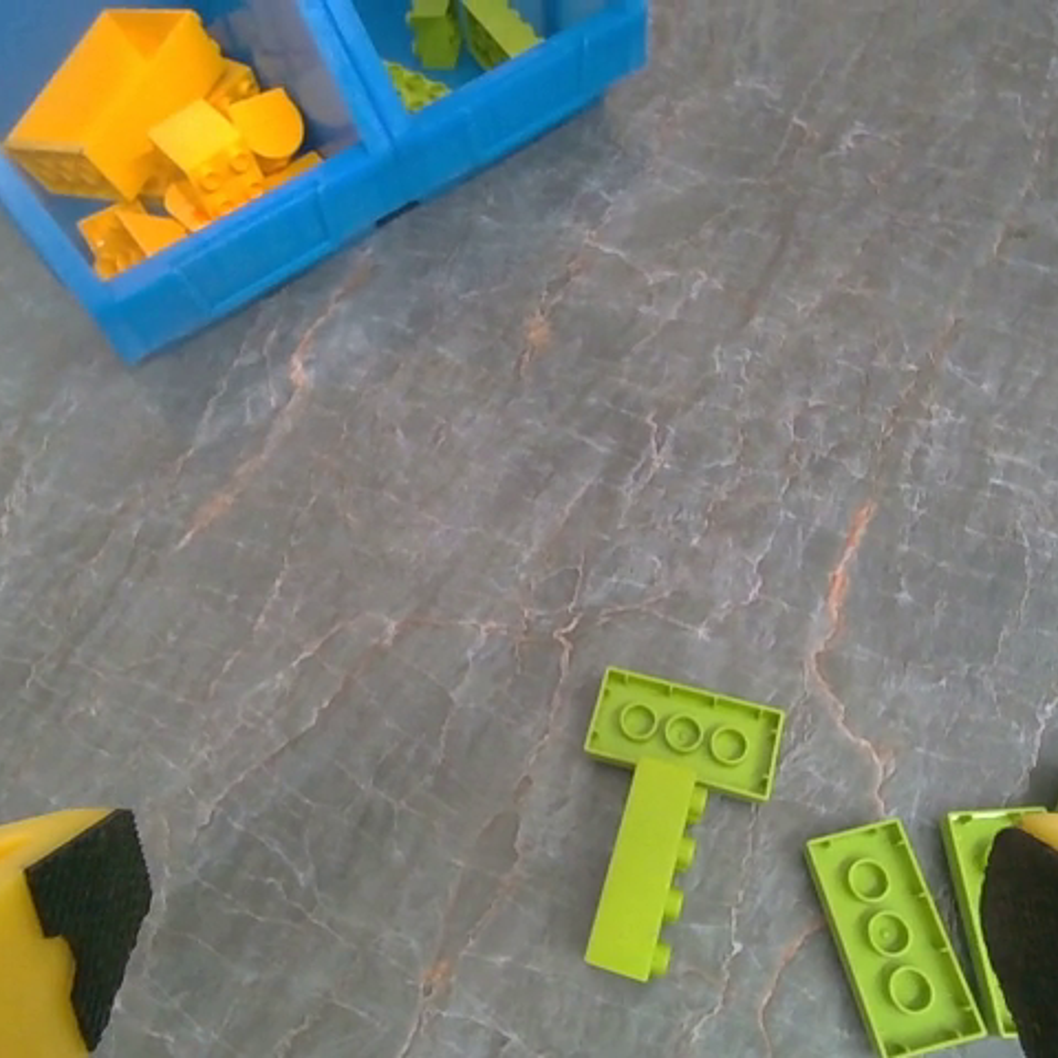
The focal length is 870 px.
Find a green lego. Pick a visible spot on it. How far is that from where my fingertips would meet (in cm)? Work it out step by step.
Where the fingertips would meet: pixel (564, 852), depth ≈ 9.4 cm
Green lego: pixel (889, 935), depth ≈ 26.8 cm
Ahead = object depth - fingertip depth = 26.8 - 9.4 = 17.4 cm
Right of the fingertips ≈ 10.3 cm
Down from the fingertips ≈ 9.1 cm
Distance = √(ahead² + right² + down²) = √(17.4² + 10.3² + 9.1²) = 22.2 cm
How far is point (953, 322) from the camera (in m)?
0.391
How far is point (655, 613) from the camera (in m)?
0.335
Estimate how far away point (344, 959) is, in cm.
28.4
